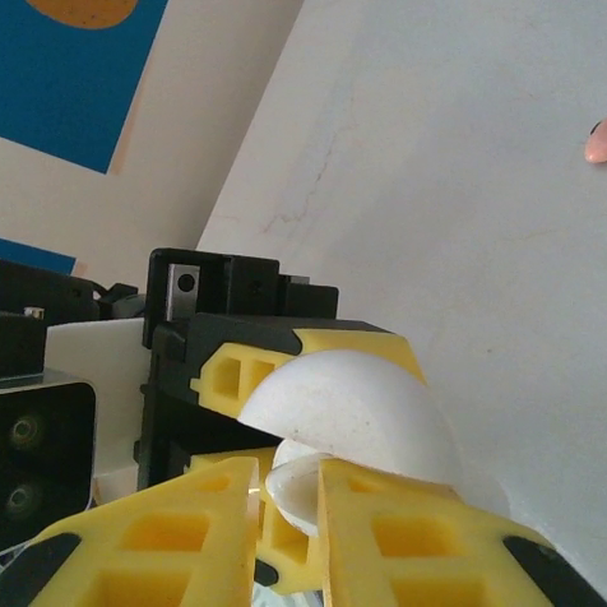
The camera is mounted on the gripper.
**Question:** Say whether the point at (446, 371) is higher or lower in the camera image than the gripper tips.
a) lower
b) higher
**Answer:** b)

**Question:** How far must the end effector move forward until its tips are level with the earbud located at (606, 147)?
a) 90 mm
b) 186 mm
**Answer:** b)

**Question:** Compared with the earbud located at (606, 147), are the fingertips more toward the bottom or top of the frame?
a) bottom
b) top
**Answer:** a)

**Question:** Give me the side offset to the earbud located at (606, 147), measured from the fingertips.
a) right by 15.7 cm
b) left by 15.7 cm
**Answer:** a)

